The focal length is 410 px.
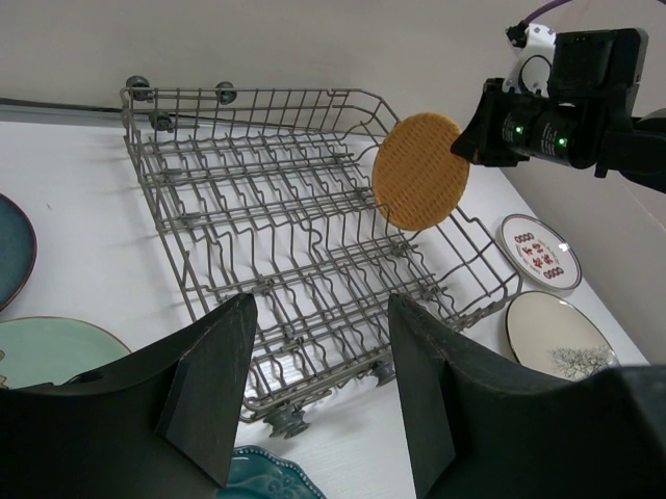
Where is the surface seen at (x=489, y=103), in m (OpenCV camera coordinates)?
(0.172, -0.170, 0.452)

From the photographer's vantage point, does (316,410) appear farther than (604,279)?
No

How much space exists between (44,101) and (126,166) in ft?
0.50

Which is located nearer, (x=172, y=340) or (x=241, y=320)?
(x=172, y=340)

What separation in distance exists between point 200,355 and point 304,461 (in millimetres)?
378

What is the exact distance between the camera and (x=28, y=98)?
555 millimetres

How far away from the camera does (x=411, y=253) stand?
0.65 meters

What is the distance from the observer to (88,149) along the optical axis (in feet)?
1.82

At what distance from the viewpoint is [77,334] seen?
0.40 m

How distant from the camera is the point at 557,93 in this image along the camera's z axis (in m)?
0.38

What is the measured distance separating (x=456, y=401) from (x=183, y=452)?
0.06 metres

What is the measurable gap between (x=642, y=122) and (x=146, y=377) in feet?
1.42

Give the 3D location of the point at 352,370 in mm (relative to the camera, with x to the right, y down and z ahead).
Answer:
(16, 113, 399)

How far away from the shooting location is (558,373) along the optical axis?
602 millimetres

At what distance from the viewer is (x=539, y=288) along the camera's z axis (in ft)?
2.39

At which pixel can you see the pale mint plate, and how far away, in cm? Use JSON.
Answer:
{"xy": [52, 348], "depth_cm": 38.6}

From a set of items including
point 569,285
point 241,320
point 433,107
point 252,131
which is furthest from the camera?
point 433,107

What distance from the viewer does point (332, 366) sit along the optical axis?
487 millimetres
